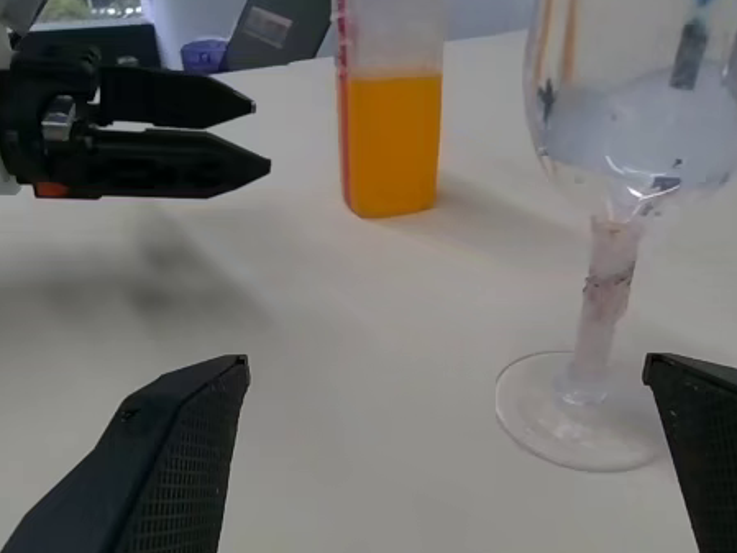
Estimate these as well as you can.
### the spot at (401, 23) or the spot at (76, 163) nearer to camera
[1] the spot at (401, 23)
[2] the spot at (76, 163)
2

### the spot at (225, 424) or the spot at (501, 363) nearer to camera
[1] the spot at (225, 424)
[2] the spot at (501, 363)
1

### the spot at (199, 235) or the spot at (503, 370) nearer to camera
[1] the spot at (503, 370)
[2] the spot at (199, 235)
1

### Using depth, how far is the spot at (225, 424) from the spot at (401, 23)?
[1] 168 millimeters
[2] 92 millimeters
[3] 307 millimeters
3

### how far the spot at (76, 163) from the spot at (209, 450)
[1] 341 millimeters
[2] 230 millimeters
2

